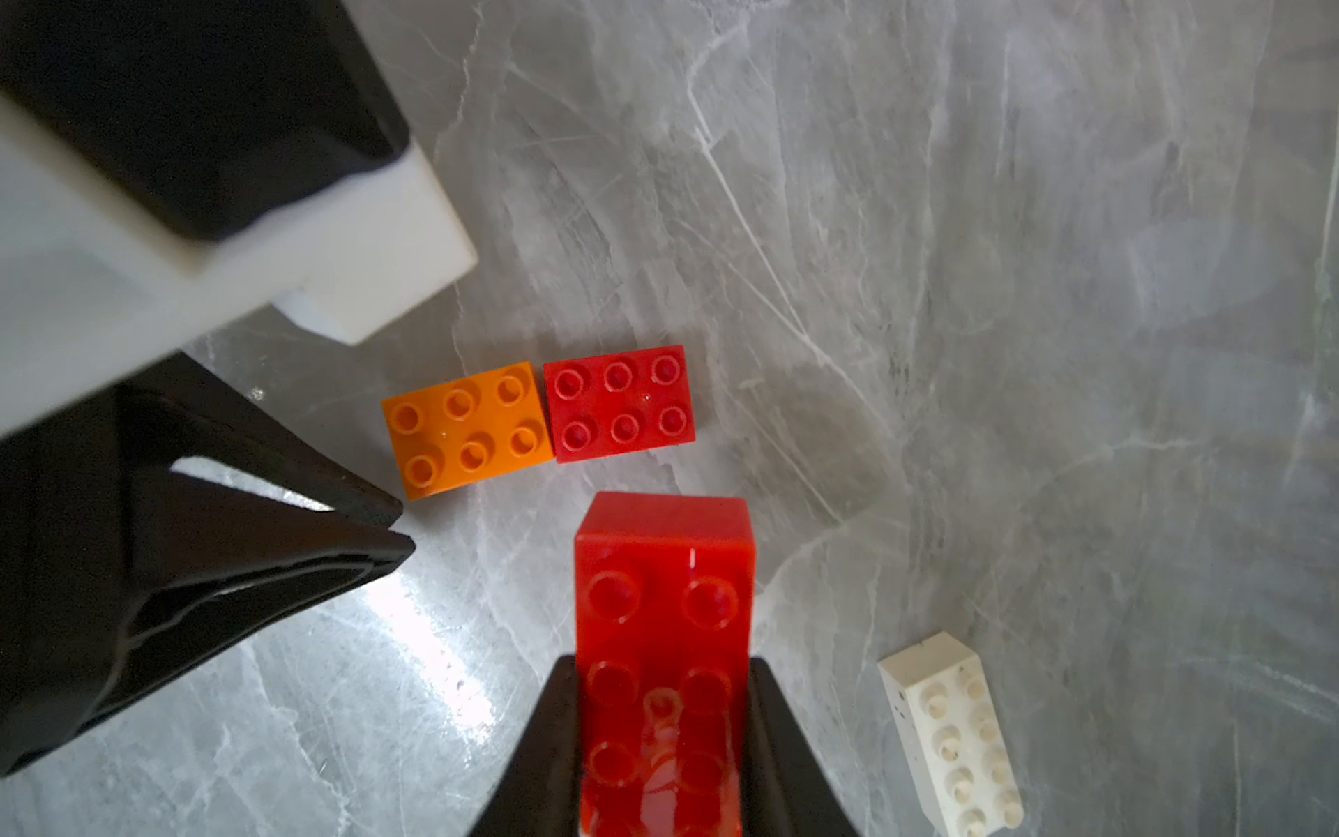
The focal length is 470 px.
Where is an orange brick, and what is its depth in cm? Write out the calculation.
Location: (467, 428)
Opposite edges: (394, 451), (542, 410)
Size in the image = sqrt((542 - 394)**2 + (451 - 410)**2) = 154 px
Real size ~ 4.7 cm
Depth = focal length * real size / size in the image = 470 * 4.7 / 154 = 14.3 cm
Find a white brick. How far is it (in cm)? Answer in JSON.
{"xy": [936, 687], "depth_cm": 17.6}
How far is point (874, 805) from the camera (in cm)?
19.4
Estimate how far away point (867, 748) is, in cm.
19.3
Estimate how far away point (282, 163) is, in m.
0.05
